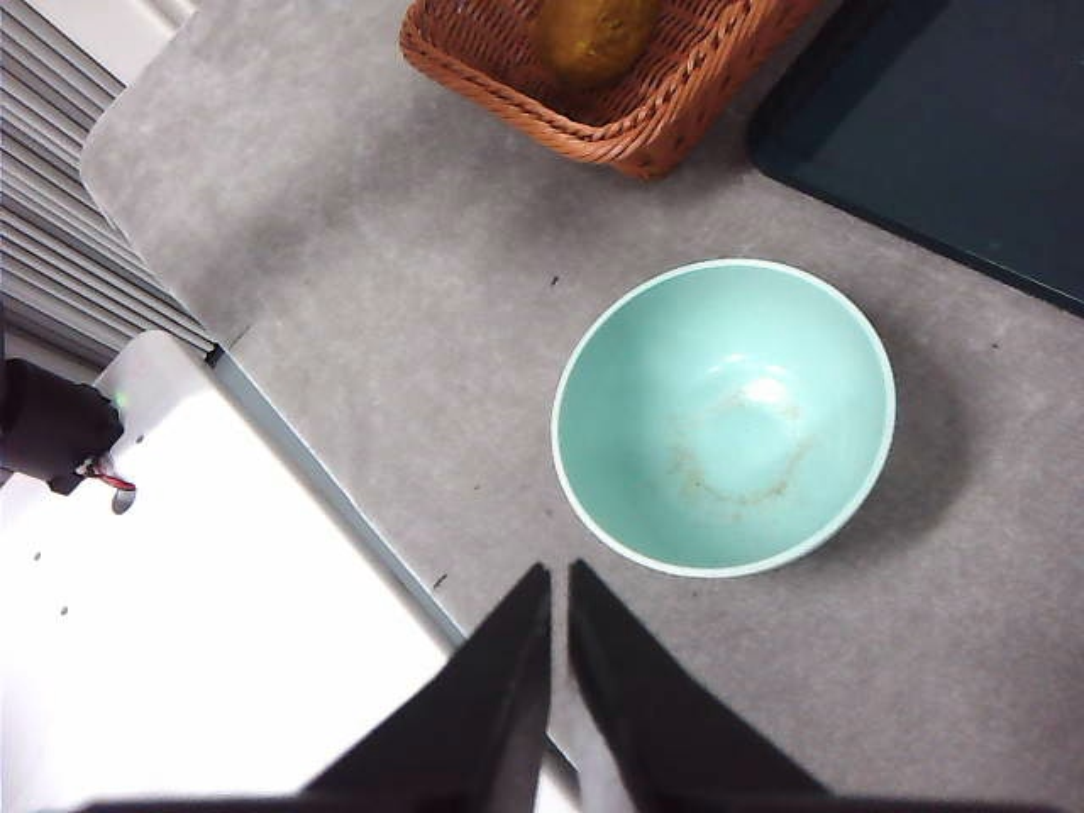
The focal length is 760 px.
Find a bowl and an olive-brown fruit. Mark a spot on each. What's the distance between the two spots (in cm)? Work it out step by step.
Bowl: pixel (724, 407), depth ≈ 32.2 cm
Olive-brown fruit: pixel (588, 41), depth ≈ 38.1 cm
Difference in the image plane ≈ 19.0 cm
Depth difference = 38.1 - 32.2 = 5.9 cm
Distance = √(difference in the image plane² + depth difference²) = √(19.0² + 5.9²) = 19.9 cm
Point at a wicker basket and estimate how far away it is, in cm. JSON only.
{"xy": [637, 126], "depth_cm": 32.5}
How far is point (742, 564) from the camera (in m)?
0.263
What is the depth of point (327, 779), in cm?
6.9
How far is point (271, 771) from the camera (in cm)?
34.2
